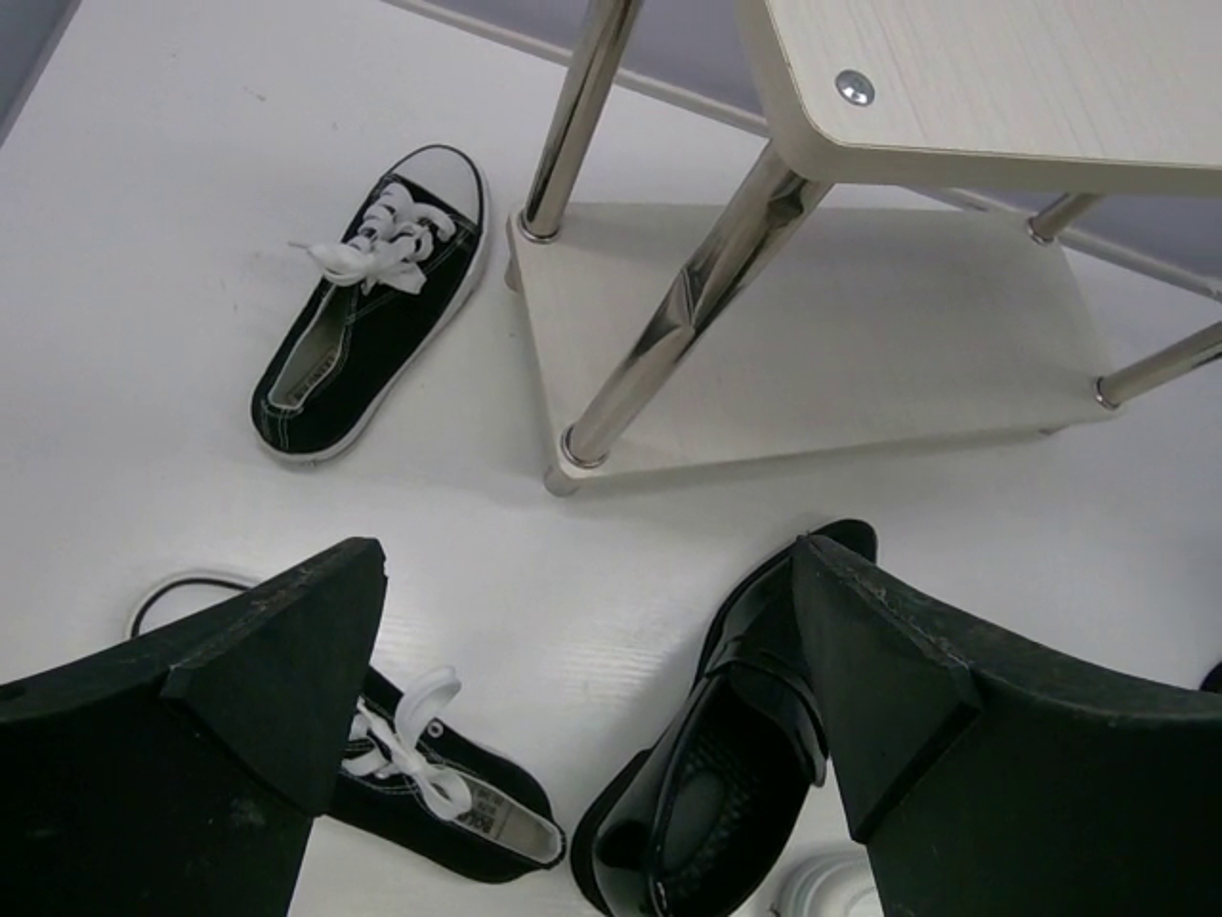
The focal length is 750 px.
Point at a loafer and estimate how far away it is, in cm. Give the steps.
Pixel: (690, 830)
Edges: (677, 716), (803, 799)
Span in pixels = sqrt((803 - 677)**2 + (799 - 716)**2) = 151 px
Real span ~ 8.4 cm
Distance = focal length * real span / span in pixels = 750 * 8.4 / 151 = 41.7 cm
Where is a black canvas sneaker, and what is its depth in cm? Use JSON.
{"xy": [405, 268], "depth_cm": 46.0}
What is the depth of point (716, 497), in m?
0.55
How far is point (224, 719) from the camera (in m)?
0.09
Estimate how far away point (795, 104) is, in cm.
19.9
